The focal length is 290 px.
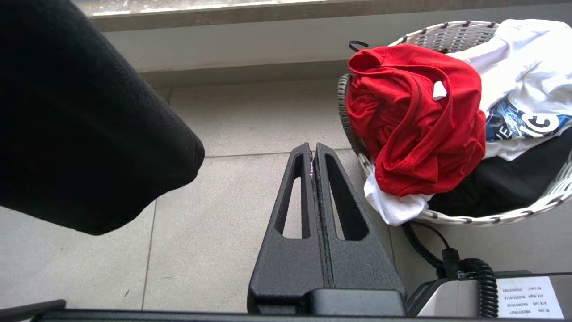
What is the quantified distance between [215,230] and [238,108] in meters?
0.36

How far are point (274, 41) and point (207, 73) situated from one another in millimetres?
236

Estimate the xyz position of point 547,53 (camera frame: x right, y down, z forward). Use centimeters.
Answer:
(41.6, -17.6, 45.8)

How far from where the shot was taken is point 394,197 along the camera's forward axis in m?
0.41

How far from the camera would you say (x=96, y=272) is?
2.371ft

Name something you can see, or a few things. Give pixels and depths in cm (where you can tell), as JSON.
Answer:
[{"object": "garment", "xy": [411, 120], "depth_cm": 36.9}, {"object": "coiled cable", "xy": [468, 268]}]

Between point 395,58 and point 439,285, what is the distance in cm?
35.4

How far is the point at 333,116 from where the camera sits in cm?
85.3

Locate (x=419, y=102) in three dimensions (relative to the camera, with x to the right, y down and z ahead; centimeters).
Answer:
(16.6, -7.7, 35.9)

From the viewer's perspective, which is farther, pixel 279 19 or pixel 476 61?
pixel 279 19

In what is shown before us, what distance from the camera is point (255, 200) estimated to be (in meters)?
0.77

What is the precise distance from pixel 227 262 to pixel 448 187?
532 millimetres

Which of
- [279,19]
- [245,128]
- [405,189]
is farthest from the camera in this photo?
[245,128]

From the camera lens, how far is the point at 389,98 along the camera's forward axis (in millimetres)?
375

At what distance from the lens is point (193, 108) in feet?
2.88

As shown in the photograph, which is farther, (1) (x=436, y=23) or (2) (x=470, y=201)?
(1) (x=436, y=23)

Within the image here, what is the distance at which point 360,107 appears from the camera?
0.41 meters

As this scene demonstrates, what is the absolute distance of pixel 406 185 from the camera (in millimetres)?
386
